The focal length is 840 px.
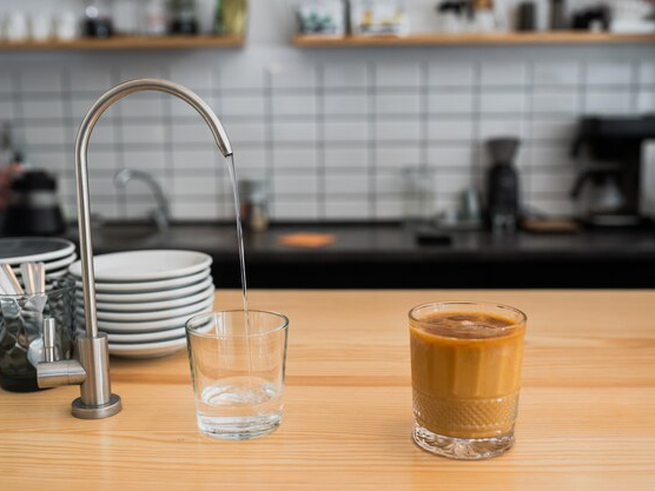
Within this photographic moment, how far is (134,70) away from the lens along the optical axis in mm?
3242

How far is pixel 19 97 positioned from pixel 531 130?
1992 millimetres

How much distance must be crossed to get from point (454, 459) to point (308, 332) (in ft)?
1.68

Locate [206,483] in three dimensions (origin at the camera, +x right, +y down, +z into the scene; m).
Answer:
(-0.12, 0.24, 0.84)

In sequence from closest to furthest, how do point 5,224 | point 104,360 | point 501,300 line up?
point 104,360 < point 501,300 < point 5,224

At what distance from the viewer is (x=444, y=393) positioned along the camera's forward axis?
0.91 metres

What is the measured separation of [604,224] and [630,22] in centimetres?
72

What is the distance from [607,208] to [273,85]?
1335 millimetres

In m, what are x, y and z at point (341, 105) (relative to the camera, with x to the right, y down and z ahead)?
(0.05, -0.54, 3.21)

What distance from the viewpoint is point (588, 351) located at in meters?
1.26

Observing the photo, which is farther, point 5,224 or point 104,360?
point 5,224

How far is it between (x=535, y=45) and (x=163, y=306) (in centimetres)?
236

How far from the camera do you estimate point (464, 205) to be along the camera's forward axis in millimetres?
3149

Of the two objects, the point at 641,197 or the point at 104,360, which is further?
the point at 641,197

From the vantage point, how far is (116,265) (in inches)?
54.6

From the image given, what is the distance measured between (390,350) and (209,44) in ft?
6.61

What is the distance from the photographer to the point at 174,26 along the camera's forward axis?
305cm

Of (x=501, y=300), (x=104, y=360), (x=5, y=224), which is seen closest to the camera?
(x=104, y=360)

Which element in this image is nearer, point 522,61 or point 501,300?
point 501,300

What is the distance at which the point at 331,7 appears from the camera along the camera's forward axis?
2.97 metres

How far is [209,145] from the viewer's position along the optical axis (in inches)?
127

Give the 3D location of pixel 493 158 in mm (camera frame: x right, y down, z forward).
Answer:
(623, -328, 3154)

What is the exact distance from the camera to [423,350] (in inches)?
36.1
